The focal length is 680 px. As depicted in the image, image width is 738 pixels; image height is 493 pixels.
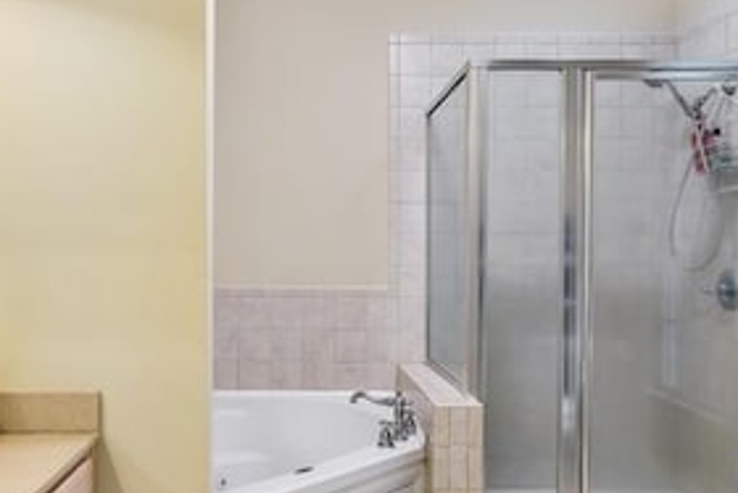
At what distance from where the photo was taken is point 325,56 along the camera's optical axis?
341cm

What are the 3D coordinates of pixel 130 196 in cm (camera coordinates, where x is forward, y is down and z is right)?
(160, -12, -59)

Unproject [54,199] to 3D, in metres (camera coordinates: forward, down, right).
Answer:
(1.58, -0.12, -0.77)

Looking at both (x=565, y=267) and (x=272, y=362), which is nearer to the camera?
(x=565, y=267)

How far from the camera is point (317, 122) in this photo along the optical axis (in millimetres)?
3410

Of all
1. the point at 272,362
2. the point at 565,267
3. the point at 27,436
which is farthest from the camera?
the point at 272,362

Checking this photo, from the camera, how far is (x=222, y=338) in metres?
3.31

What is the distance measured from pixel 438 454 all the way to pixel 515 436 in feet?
1.92

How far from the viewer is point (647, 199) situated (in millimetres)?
2972

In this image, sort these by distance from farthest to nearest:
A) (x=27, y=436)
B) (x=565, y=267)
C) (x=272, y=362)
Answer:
1. (x=272, y=362)
2. (x=565, y=267)
3. (x=27, y=436)

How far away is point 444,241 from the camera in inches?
128

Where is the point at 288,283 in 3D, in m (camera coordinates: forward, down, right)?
(3.38, 0.19, -0.43)

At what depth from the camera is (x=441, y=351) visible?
3209 mm

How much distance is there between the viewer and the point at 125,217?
1595mm

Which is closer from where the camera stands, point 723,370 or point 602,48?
point 723,370

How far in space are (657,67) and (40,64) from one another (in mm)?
2256

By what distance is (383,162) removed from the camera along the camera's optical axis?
3446mm

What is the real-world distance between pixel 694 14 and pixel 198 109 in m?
2.78

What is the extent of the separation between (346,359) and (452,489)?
3.54 ft

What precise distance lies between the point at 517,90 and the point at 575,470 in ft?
5.00

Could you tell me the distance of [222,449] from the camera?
9.67 feet

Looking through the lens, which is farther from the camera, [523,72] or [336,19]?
[336,19]

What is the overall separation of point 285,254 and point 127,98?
1.84m
